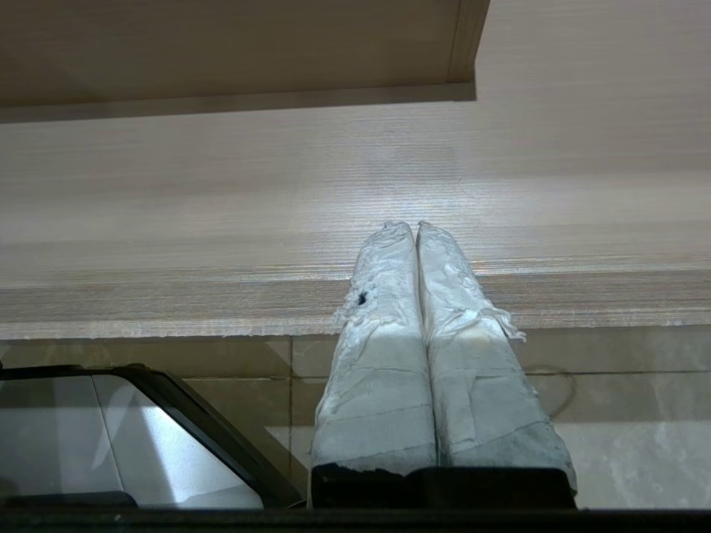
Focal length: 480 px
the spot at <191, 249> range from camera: 341 millimetres.
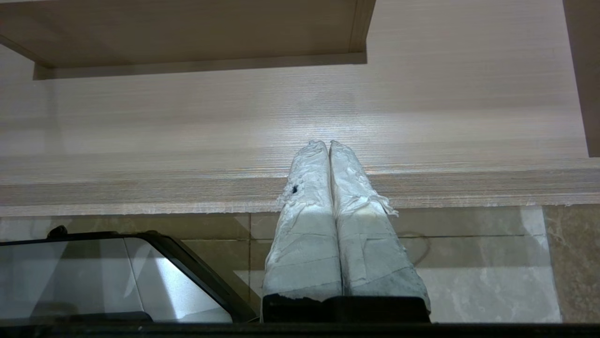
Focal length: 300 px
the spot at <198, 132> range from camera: 341 millimetres.
